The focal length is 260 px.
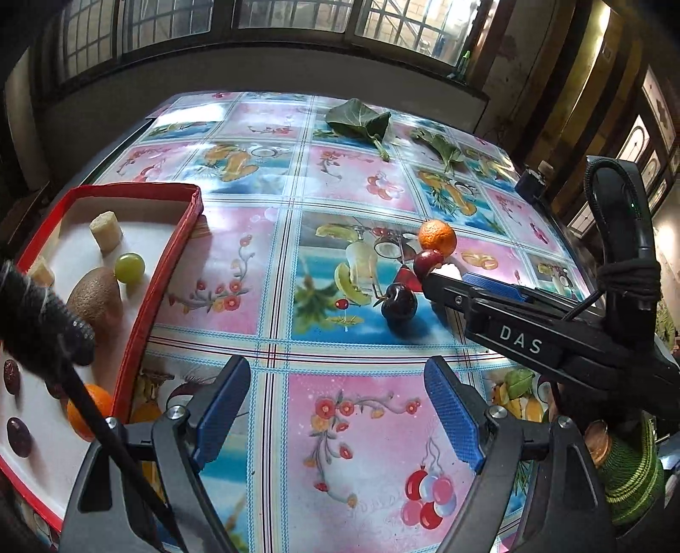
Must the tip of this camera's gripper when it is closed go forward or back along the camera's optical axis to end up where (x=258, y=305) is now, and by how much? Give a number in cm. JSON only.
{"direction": "forward", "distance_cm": 4.5}

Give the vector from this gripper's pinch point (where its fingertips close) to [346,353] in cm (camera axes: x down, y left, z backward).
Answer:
(0.8, -0.6, -3.7)

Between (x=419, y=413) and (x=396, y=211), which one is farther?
(x=396, y=211)

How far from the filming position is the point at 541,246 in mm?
310

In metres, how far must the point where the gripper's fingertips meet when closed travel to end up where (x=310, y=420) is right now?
0.046

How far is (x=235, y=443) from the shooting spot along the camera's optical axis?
4.78 inches

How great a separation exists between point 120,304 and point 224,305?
7.8 cm

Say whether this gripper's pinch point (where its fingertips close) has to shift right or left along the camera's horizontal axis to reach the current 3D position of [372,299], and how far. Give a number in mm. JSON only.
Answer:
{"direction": "right", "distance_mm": 26}

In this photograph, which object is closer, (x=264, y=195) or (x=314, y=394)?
(x=314, y=394)

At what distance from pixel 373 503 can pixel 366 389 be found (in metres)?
0.075

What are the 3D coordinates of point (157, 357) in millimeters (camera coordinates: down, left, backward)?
(45, 118, -137)

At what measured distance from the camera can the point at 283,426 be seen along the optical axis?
133 mm

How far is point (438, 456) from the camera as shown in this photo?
0.444 feet

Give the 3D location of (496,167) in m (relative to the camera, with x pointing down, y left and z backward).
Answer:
(-0.258, -0.340, -0.443)

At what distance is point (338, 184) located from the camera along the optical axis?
0.897ft

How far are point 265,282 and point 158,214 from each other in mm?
134

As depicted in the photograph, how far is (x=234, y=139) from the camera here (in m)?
0.307

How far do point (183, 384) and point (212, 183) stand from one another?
0.207m

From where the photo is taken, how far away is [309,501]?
0.110m

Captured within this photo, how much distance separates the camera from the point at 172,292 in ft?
0.544

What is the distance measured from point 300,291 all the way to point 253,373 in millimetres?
69

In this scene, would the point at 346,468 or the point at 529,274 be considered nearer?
the point at 346,468

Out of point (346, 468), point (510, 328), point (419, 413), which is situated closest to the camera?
point (510, 328)

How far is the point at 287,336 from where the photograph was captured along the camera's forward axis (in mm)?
167

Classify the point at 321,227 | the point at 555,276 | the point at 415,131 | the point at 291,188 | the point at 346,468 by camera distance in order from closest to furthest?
the point at 346,468, the point at 321,227, the point at 291,188, the point at 555,276, the point at 415,131

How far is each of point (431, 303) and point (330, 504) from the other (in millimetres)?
166

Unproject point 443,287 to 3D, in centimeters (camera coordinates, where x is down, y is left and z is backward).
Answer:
(0.0, -6.6, -15.6)
